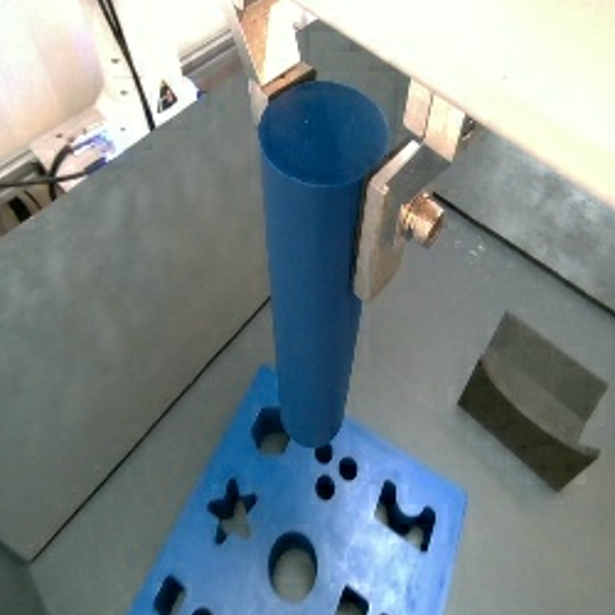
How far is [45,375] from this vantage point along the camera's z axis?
14.91 inches

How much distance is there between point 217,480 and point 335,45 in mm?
493

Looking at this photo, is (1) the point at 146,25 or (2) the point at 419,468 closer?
(2) the point at 419,468

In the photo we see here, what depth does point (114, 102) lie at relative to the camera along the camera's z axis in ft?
1.818

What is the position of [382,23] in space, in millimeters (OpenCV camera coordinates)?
(15, -43, 78)

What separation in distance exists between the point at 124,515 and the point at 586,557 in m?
0.471

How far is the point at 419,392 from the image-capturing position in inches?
18.34

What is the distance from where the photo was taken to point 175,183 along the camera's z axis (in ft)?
1.487

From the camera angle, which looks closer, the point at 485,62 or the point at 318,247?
the point at 485,62

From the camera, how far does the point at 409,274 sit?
55.4 centimetres

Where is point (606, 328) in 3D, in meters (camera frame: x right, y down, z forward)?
(0.395, 0.021, 0.509)

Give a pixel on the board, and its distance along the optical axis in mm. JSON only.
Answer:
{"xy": [242, 564], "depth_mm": 333}

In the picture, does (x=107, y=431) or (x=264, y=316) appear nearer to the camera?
(x=107, y=431)

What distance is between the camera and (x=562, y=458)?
38.2cm

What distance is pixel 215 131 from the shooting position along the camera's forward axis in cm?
48.0

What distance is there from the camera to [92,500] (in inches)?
16.06

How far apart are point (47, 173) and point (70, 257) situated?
1.119ft

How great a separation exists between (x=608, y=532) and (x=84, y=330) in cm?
56.1
